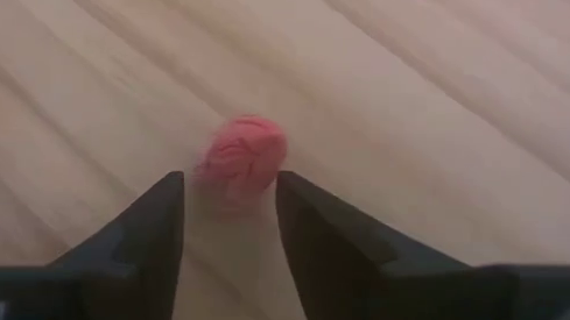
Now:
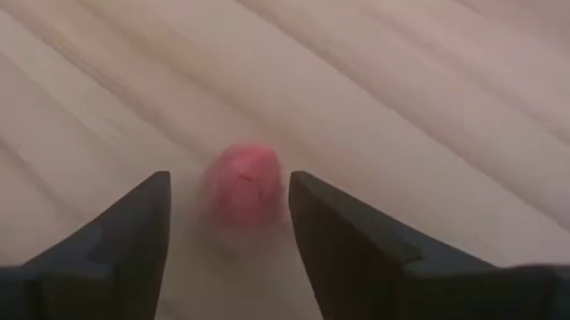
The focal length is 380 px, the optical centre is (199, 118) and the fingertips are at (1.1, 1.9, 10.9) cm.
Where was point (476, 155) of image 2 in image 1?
[477, 103]
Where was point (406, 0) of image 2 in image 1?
out of view
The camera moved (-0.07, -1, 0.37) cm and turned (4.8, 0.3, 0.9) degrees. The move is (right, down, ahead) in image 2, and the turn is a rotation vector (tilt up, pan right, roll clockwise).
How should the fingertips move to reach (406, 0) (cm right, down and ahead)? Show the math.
In image 1: out of view, so can't triangulate
Depth by eye: about 14.2 cm
Right of the camera = (x - centre x) * depth / focal length = (406 - 199) * 14.2 / 380 = 7.7 cm
Down from the camera = (y - centre y) * depth / focal length = (0 - 118) * 14.2 / 380 = -4.4 cm
From the fingertips = (right, down, depth) - fingertips = (7.7, -4.4, 14.2) - (1.1, 1.9, 10.9) = (6.6, -6.3, 3.3) cm
Between the fingers? no
